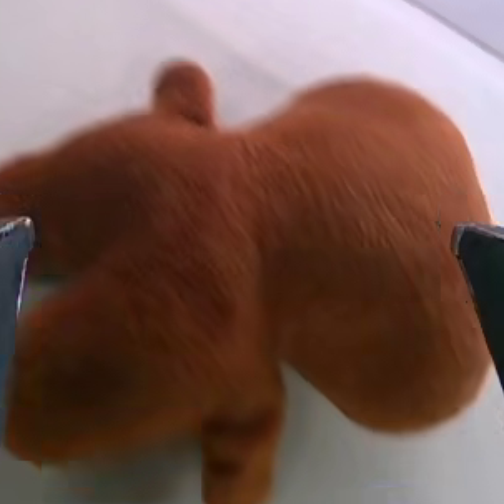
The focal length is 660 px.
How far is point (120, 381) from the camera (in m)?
0.106
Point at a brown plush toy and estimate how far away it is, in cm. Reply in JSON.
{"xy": [222, 255], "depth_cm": 11.1}
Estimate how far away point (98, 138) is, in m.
0.126
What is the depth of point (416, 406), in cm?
11.1
